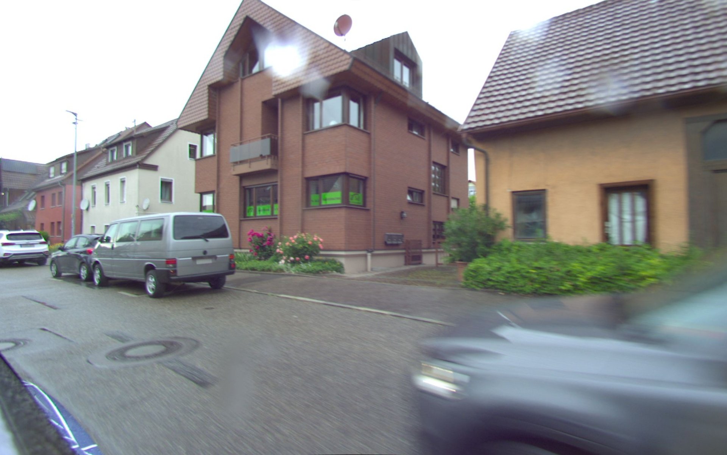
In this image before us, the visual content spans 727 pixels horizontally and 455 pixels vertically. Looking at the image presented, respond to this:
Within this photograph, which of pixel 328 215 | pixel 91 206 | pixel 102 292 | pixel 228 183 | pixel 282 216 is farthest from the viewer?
pixel 91 206

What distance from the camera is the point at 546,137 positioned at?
9126mm

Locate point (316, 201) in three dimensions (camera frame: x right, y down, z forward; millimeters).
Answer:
(-1548, -883, 14056)

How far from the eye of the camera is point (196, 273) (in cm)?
871

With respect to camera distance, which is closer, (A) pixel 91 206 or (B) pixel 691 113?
(B) pixel 691 113

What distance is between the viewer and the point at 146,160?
74.3ft

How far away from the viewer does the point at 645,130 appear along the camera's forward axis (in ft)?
26.1

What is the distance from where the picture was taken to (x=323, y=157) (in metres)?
13.5

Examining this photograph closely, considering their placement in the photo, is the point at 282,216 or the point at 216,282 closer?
the point at 216,282

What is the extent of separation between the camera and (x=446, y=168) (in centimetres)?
1958

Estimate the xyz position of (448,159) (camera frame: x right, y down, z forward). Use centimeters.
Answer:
(470, -335, 1956)

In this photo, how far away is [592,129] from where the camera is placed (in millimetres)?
8520

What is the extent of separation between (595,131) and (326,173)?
26.4ft

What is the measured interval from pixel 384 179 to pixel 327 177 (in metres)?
2.47

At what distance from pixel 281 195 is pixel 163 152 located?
423 inches

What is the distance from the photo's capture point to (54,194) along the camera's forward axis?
31.6 m

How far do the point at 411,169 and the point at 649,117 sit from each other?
931 centimetres

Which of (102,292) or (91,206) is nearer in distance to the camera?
(102,292)

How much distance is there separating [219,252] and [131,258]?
211 centimetres

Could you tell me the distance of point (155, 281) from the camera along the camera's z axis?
842 centimetres

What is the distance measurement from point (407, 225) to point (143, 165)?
1649 cm

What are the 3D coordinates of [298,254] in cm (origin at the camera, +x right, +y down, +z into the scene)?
(-197, 92, 1261)

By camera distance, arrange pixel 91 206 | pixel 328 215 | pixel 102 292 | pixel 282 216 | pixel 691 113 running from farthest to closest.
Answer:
pixel 91 206 > pixel 282 216 > pixel 328 215 > pixel 102 292 > pixel 691 113
